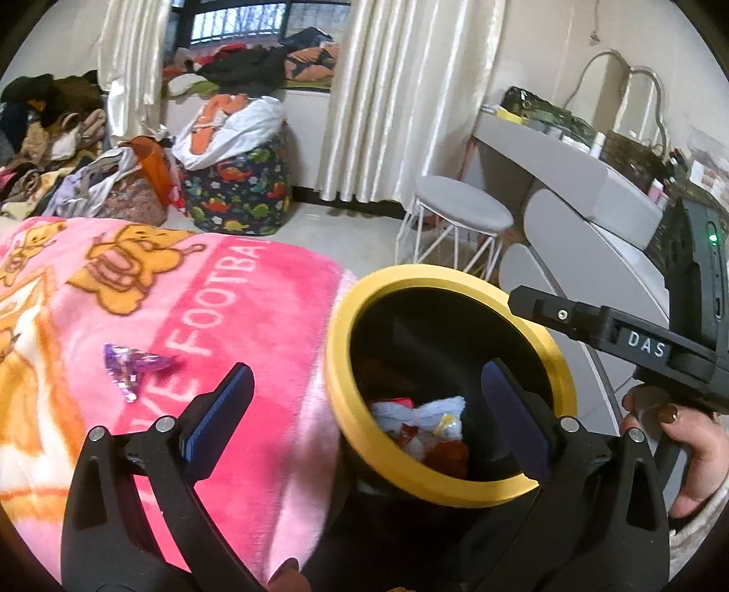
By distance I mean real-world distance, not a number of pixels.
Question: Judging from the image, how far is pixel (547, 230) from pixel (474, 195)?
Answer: 31.9 cm

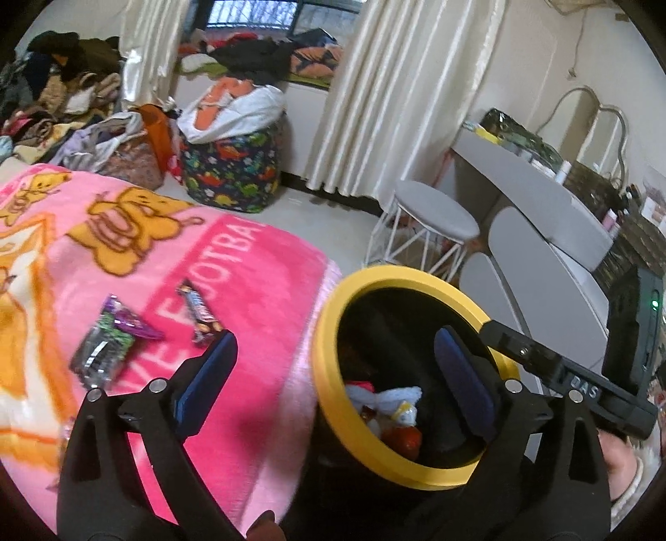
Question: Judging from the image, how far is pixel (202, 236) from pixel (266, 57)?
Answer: 132.5 cm

